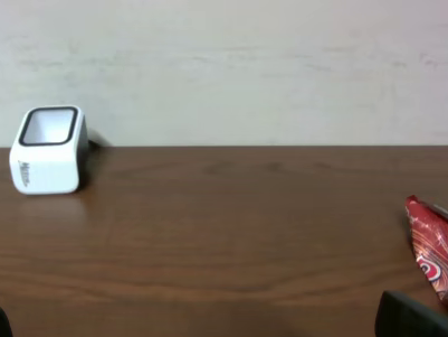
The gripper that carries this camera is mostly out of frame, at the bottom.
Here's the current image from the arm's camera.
Measured against the claw, the snack packet at column 447, row 261 lies right.
The approach depth from the fingertips to the snack packet at column 447, row 261 is about 0.21 m.
